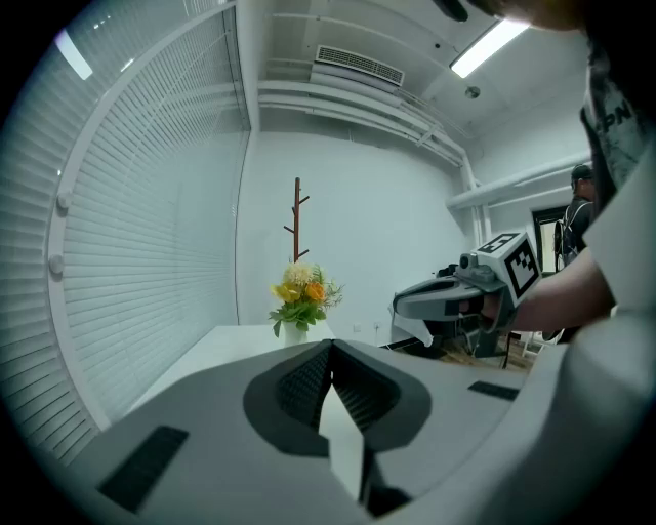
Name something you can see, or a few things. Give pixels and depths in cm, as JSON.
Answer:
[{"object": "tabletop", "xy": [220, 350], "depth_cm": 56.2}, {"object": "bare wooden stand", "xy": [296, 220], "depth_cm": 106.0}, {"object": "flowers", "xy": [299, 292], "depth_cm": 29.2}]

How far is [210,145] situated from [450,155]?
116.98 inches

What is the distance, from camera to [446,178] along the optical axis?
2.104 m

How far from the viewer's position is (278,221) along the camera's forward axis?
1.453 meters

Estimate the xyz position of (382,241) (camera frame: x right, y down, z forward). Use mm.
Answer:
(636, -255, 1728)

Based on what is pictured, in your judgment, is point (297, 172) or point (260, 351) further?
point (297, 172)

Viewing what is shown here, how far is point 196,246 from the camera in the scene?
64.2cm

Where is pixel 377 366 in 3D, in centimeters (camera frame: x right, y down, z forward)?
(2.5, 5.2, 6.8)

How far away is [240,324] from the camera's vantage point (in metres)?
1.142

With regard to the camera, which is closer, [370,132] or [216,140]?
[216,140]

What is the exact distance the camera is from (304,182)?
60.13 inches

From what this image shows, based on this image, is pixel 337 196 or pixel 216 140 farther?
pixel 337 196

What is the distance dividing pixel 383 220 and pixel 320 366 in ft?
6.137

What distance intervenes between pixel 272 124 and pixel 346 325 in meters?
2.528

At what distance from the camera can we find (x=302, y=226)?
151.2 centimetres

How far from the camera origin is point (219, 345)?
1.977 feet

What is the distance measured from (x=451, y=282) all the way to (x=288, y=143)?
202.5cm

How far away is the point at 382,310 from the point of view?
67.60 inches
